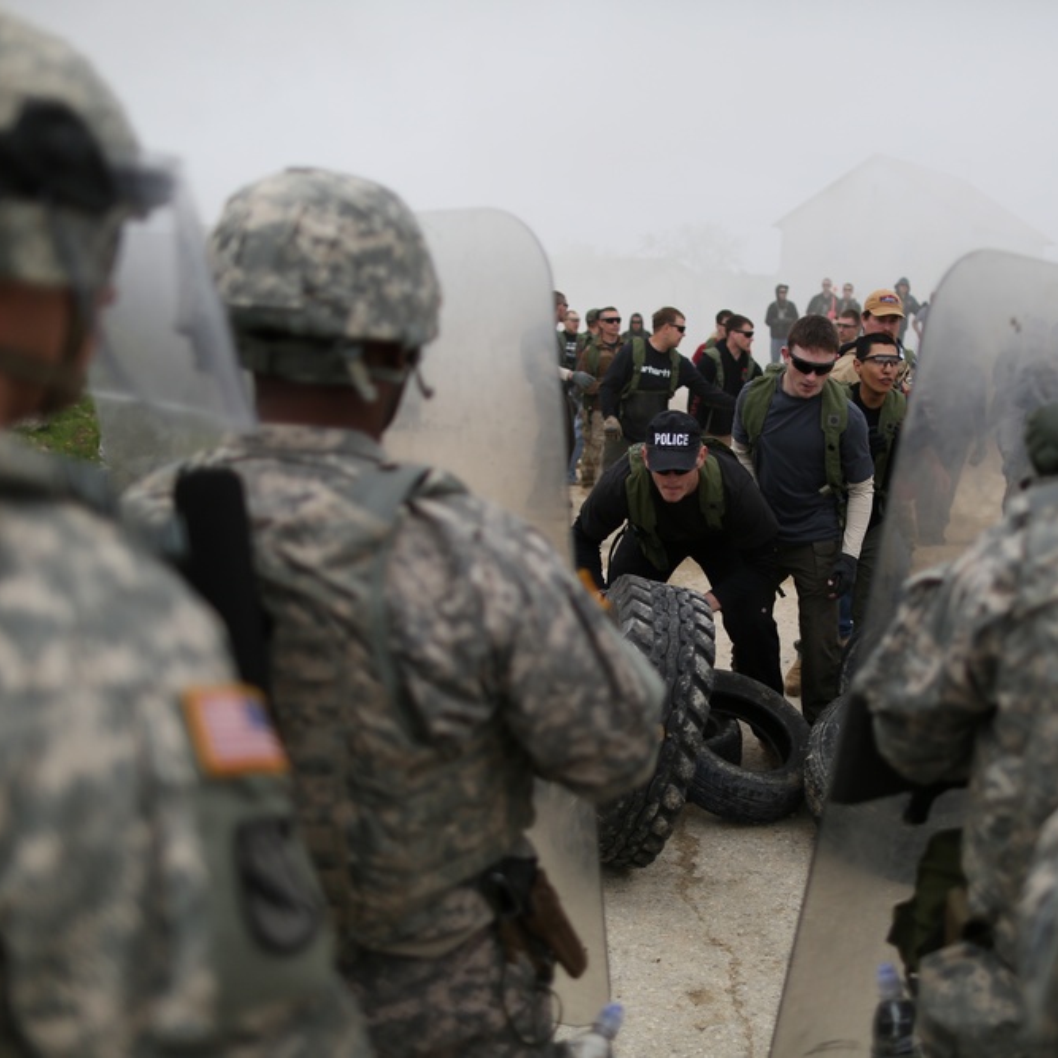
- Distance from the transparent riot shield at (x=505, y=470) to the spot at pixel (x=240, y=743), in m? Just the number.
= 1.04
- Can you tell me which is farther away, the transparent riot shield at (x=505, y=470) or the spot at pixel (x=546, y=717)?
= transparent riot shield at (x=505, y=470)
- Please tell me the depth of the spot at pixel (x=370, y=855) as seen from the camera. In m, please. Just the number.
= 1.73
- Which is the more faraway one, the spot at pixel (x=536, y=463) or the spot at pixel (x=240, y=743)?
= spot at pixel (x=536, y=463)
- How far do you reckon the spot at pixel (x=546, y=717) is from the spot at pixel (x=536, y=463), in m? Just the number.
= 0.60
